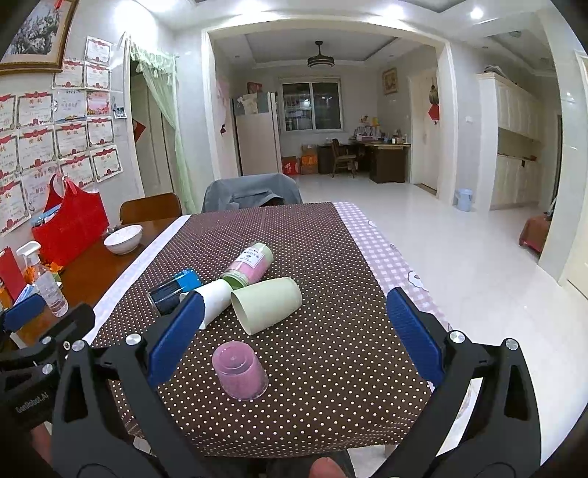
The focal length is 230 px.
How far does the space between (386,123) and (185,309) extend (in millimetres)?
5233

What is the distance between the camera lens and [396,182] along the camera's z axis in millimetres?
3911

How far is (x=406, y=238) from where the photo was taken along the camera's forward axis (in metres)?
2.045

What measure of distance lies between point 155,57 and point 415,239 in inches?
121.90

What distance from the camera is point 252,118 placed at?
360.1 centimetres

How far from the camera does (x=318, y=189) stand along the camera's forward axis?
3770 mm

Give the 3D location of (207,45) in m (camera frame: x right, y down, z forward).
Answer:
(-1.000, -2.084, 1.824)

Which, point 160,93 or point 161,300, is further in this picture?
point 160,93

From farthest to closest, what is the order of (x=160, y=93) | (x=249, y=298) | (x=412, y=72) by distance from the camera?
(x=412, y=72) → (x=160, y=93) → (x=249, y=298)

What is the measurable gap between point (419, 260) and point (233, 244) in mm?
1623

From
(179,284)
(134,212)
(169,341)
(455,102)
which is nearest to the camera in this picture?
(169,341)

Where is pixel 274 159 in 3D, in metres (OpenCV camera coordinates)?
(-0.367, -1.231, 3.918)

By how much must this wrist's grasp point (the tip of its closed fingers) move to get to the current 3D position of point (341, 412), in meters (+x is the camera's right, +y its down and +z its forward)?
(0.057, 0.194, 0.081)

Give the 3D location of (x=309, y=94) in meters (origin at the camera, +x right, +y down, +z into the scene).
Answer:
(0.340, -3.021, 4.498)

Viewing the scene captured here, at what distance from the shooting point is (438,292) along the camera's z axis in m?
1.325

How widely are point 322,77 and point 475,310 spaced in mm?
5139

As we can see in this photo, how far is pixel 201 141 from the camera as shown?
7.389 ft

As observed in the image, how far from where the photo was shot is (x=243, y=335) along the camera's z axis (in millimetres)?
349

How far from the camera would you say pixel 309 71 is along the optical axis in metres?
4.232

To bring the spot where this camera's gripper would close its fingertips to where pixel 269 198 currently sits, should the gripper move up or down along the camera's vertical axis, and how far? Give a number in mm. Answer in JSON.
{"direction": "up", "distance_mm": 184}

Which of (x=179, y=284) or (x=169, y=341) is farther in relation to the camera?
(x=179, y=284)

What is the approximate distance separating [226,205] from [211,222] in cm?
30.5

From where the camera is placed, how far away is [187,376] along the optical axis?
26.1cm

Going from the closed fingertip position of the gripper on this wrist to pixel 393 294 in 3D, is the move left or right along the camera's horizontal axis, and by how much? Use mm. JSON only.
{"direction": "right", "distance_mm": 47}

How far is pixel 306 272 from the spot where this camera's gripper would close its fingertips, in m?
0.381

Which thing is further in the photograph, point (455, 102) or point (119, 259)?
point (455, 102)

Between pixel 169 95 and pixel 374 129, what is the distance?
14.283 ft
